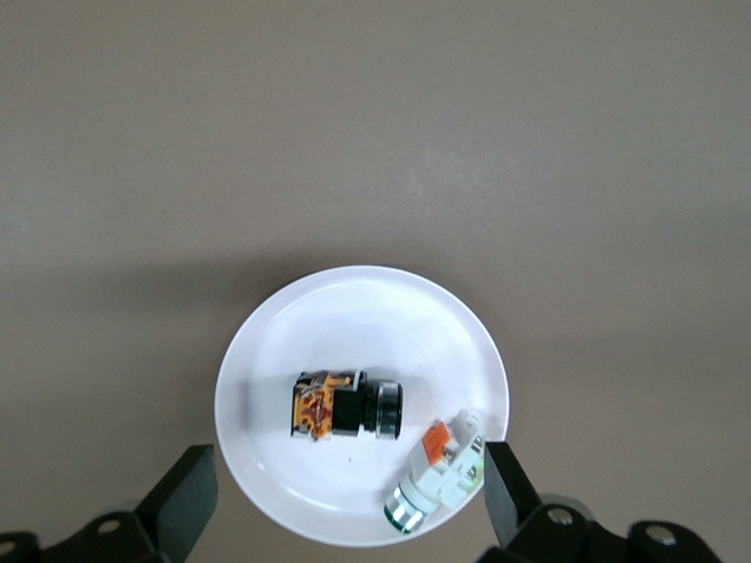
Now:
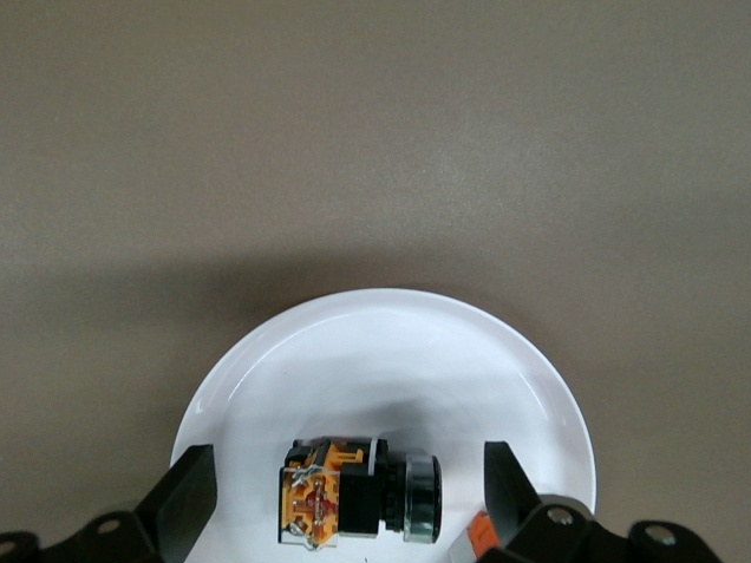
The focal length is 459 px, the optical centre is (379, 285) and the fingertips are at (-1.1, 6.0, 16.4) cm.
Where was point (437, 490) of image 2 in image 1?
[399, 404]
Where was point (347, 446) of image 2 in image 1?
[339, 376]
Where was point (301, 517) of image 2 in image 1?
[307, 419]
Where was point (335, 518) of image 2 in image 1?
[330, 420]
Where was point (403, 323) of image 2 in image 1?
[381, 291]
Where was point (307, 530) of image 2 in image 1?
[310, 428]
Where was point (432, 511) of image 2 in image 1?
[395, 416]
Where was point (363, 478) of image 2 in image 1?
[349, 393]
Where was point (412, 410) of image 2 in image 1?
[385, 352]
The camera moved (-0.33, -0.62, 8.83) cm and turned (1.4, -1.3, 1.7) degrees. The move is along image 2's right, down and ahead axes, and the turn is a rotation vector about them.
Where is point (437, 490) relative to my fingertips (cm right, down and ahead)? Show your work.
Match in image 1: (399, 404)
Lens distortion: small
Without the rotation = (399, 404) rotated by (-1.4, 1.3, -1.7) degrees = (413, 415)
Disparity in y = 415 − 490 = -75 px
Pixels from centre = 415 − 285 = 130 px
Depth = (focal length × move down − pixels from centre × move ahead) / disparity = (459 × (-0.62) − 130 × 8.83) / (-75) = (-284.58 − 1147.9) / (-75) = -1432.48 / (-75) = 19.1 cm
Right of the camera = (x − centre x) × depth / focal length = (437 − 379) × 19.1 / 459 = 2.4 cm
Down from the camera = (y − centre y) × depth / focal length = (490 − 285) × 19.1 / 459 = 8.5 cm
From the fingertips = (right, down, depth) − fingertips = (2.4, 8.5, 19.1) − (-1.1, 6.0, 16.4) = (3.5, 2.5, 2.7) cm
Between the fingers? no
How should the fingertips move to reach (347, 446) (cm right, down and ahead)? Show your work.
Match in image 1: (339, 376)
Lens distortion: small
Without the rotation = (339, 376) rotated by (-1.4, 1.3, -1.7) degrees = (352, 389)
Disparity in y = 389 − 446 = -57 px
Pixels from centre = 389 − 285 = 104 px
Depth = (focal length × move down − pixels from centre × move ahead) / disparity = (459 × (-0.62) − 104 × 8.83) / (-57) = (-284.58 − 918.32) / (-57) = -1202.9 / (-57) = 21.1 cm
Right of the camera = (x − centre x) × depth / focal length = (347 − 379) × 21.1 / 459 = -1.5 cm
Down from the camera = (y − centre y) × depth / focal length = (446 − 285) × 21.1 / 459 = 7.4 cm
From the fingertips = (right, down, depth) − fingertips = (-1.5, 7.4, 21.1) − (-1.1, 6.0, 16.4) = (-0.4, 1.4, 4.7) cm
Between the fingers? no
